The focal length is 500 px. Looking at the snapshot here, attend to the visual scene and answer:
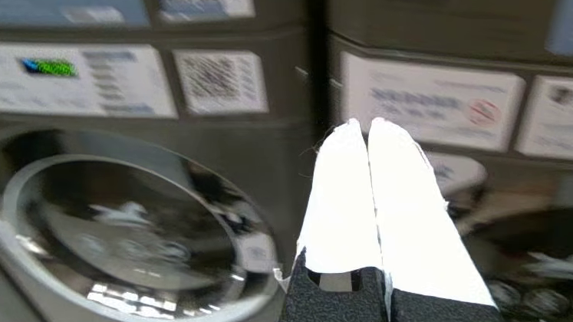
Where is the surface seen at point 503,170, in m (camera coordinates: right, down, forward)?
(0.266, 0.012, 0.593)

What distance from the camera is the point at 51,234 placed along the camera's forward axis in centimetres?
93.9

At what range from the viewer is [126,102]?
661mm

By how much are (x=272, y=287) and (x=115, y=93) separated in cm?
45.8

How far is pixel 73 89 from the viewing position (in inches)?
25.95

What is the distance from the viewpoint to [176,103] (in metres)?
0.655

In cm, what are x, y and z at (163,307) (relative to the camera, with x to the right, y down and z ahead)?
(-25.1, 30.0, 104.2)

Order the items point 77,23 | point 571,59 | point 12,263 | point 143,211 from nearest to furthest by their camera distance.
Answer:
1. point 571,59
2. point 77,23
3. point 143,211
4. point 12,263

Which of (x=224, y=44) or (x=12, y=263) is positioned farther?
(x=12, y=263)

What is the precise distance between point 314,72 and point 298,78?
0.025 metres

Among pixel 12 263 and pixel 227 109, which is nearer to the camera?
pixel 227 109

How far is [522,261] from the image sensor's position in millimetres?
719

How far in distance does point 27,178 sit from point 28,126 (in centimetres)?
13.8

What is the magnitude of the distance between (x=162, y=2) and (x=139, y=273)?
0.585m

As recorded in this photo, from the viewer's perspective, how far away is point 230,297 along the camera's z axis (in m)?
0.968

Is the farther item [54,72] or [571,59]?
[54,72]

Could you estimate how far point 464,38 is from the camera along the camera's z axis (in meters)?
0.492

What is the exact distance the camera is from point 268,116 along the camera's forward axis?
2.155ft

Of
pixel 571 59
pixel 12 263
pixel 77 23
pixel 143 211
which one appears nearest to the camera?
pixel 571 59

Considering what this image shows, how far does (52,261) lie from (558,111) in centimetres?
90.4

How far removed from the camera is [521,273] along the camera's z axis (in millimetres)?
739

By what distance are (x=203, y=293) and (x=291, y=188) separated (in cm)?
36.6

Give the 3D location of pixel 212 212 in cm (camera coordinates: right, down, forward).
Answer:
(-11.9, 8.3, 81.8)
